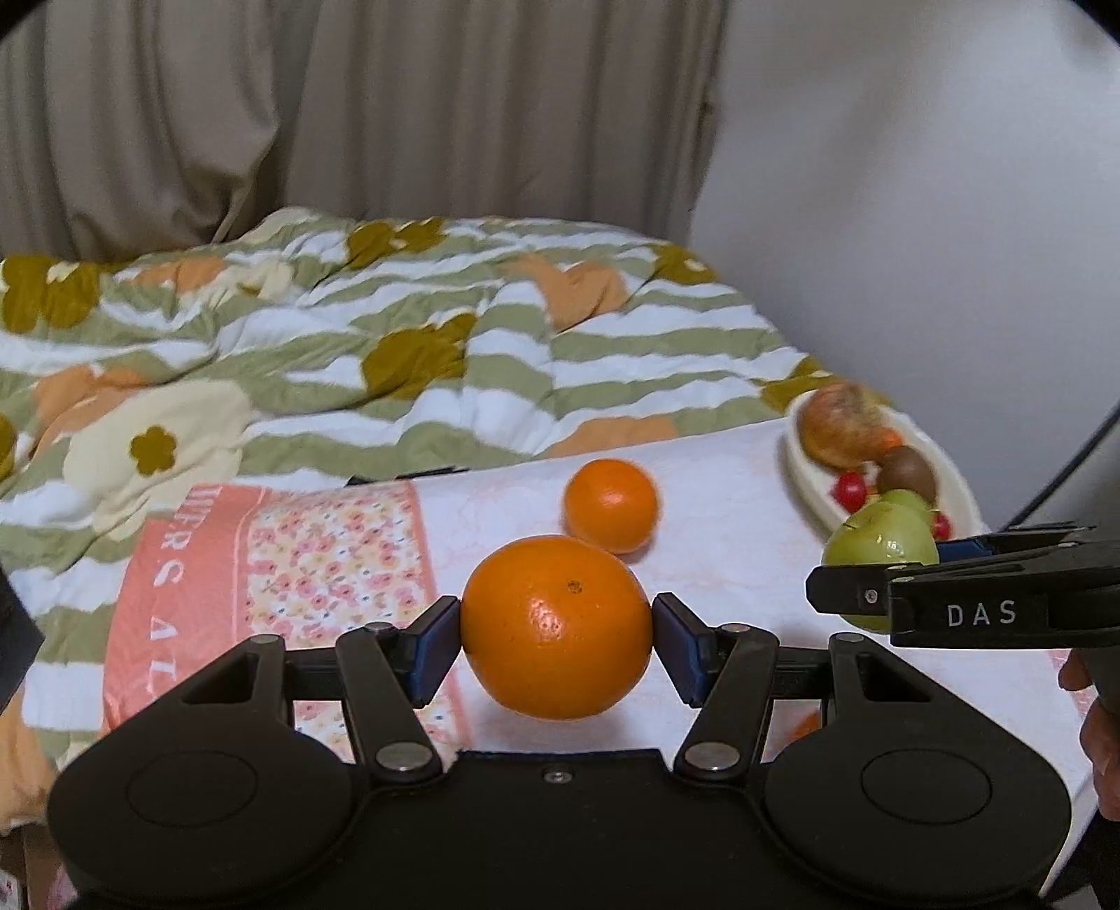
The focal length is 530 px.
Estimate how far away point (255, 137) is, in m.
0.770
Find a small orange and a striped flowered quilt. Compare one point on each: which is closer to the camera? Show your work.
Small orange: pixel (554, 620), depth ~ 12.9 cm
Striped flowered quilt: pixel (313, 352), depth ~ 67.2 cm
Comparison: 12.9 < 67.2
Closer to the camera: small orange
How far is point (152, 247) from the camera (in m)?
0.846
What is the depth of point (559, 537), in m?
0.151
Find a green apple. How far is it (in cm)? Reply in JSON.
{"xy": [888, 529], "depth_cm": 17.7}
